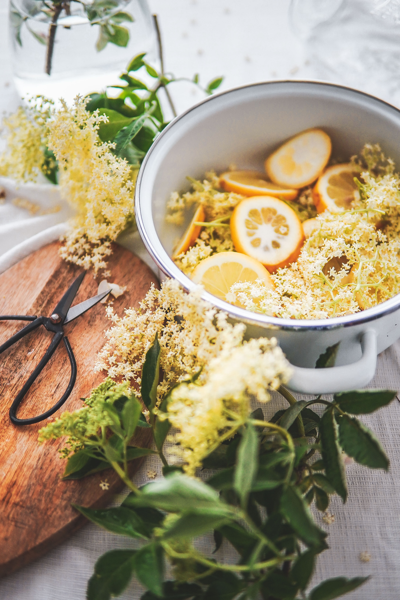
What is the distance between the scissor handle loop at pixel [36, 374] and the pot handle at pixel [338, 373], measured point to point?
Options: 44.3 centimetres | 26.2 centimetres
26.2 centimetres
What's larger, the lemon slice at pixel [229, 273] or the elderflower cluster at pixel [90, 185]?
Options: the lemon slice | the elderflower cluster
the elderflower cluster
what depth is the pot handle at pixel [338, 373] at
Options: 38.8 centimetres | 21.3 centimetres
38.8 centimetres
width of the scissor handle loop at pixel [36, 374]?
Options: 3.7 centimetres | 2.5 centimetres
3.7 centimetres
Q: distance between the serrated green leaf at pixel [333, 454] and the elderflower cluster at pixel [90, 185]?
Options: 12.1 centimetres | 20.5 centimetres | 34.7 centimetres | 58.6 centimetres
34.7 centimetres
